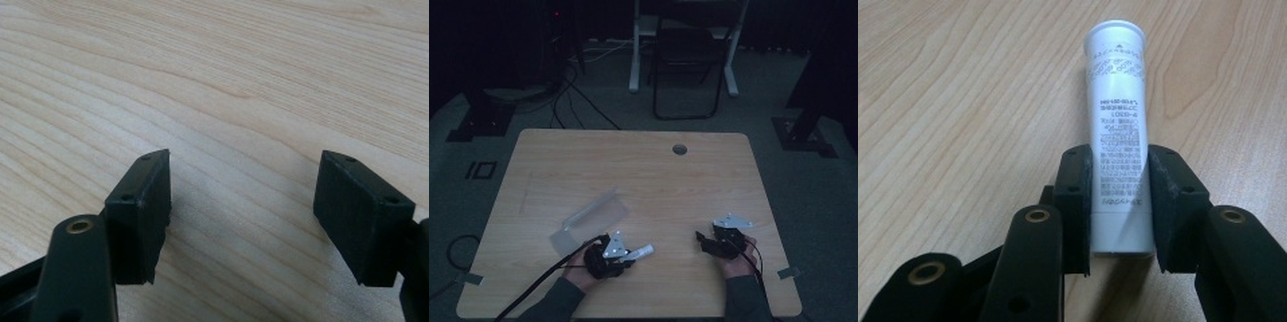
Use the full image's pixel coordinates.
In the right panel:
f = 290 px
Please identify which of the spot at x=988, y=42 and the white tube located at x=1115, y=126 is nearest the camera. Answer: the white tube located at x=1115, y=126
Please identify which of the spot at x=895, y=193 and the spot at x=1024, y=40 is nearest the camera. Answer: the spot at x=895, y=193
Please identify which of the spot at x=1152, y=175 and the spot at x=998, y=106 is nearest the camera. Answer: the spot at x=1152, y=175
Please identify which of the spot at x=1184, y=211 and the spot at x=1142, y=281 is nearest the camera. Answer: the spot at x=1184, y=211
I need the actual distance from the spot at x=988, y=42 to the white tube located at x=1115, y=126, not the on-screen one. (Unit: centimeters) Answer: 9.6 centimeters
